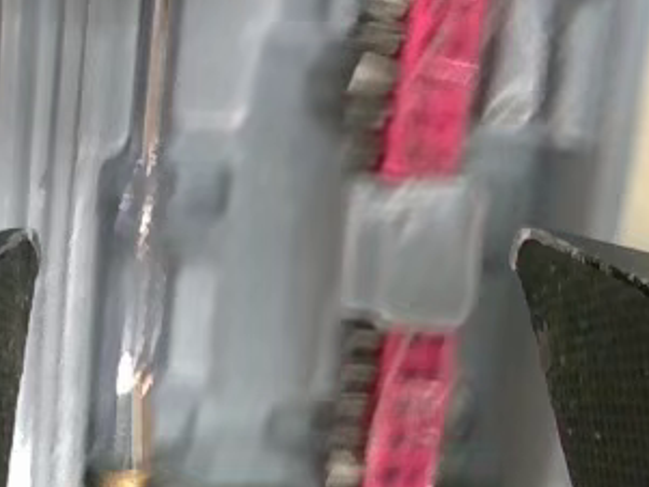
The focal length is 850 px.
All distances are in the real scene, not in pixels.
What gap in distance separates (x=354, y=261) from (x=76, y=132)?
66 millimetres

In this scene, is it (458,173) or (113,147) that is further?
(458,173)

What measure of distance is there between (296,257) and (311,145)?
0.082 ft

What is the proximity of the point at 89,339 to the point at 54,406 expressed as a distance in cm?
1.5

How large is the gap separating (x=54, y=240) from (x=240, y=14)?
58 millimetres

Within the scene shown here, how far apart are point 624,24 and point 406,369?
3.53 inches

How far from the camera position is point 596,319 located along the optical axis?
91 millimetres

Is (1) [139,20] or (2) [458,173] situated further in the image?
(2) [458,173]

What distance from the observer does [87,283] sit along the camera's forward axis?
16.7 centimetres

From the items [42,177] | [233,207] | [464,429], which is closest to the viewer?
[42,177]

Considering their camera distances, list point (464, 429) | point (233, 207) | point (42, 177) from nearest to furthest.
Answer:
point (42, 177) < point (233, 207) < point (464, 429)

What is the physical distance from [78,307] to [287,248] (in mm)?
47

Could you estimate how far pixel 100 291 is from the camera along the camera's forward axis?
0.17 m

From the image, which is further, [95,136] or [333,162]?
[333,162]

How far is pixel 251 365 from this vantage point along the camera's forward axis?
191 mm

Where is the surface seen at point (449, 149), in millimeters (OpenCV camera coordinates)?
(26, -20, 185)

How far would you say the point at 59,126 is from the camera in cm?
15.8

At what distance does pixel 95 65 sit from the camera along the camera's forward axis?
0.16 m

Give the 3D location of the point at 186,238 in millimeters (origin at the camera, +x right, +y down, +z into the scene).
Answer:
(-29, -1, 177)

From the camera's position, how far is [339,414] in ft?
0.66

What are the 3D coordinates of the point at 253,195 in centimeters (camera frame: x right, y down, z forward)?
(-1.5, -1.0, 18.0)

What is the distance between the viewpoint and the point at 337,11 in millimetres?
174

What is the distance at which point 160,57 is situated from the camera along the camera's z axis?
16.4 centimetres
